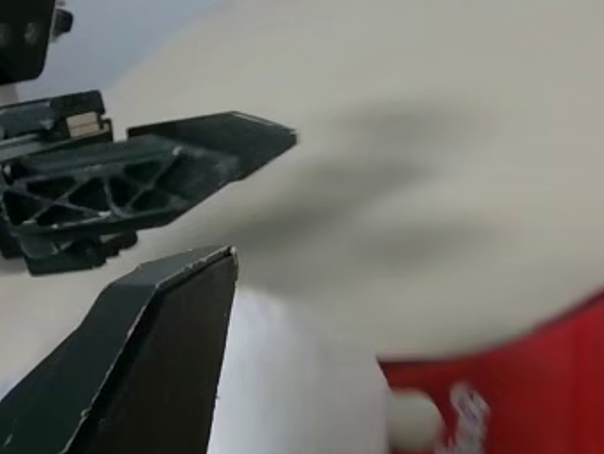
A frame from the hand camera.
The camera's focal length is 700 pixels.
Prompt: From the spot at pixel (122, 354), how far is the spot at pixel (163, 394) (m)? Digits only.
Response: 0.009

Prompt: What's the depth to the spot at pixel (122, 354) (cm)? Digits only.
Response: 7.1

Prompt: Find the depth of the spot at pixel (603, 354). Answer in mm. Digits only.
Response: 180

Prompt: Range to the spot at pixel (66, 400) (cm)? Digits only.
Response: 6.6

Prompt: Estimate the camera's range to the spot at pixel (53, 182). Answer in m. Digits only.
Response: 0.246

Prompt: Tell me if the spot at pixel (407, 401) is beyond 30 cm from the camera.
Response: no

